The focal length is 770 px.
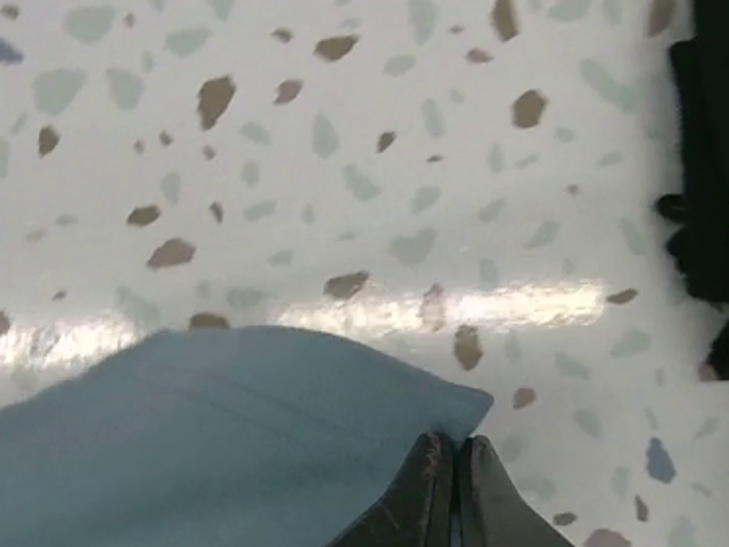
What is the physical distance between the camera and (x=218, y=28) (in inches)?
14.41

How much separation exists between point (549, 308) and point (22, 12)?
0.265 metres

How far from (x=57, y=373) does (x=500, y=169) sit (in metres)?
0.214

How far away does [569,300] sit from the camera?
0.345m

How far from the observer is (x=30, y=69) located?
36.5 cm

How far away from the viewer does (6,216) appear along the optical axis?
0.357m

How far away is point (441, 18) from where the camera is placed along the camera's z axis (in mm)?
364

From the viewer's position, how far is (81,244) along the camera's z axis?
0.354 meters

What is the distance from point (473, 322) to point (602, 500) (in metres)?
0.101

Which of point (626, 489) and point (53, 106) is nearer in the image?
point (626, 489)

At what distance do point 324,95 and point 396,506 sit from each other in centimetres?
28.2

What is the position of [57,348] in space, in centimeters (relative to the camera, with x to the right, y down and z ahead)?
(-13.1, 3.3, 34.9)

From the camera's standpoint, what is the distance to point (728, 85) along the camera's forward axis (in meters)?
0.301

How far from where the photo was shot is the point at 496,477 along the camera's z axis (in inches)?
4.55

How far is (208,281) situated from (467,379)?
0.400ft

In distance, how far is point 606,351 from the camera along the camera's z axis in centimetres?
34.1

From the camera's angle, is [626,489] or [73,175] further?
[73,175]

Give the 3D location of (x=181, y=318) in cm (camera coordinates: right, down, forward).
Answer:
(-7.9, 2.0, 34.9)

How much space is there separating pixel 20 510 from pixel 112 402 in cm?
6.2

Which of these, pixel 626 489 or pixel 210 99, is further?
pixel 210 99

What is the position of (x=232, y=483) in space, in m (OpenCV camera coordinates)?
(-0.055, 0.088, 0.325)
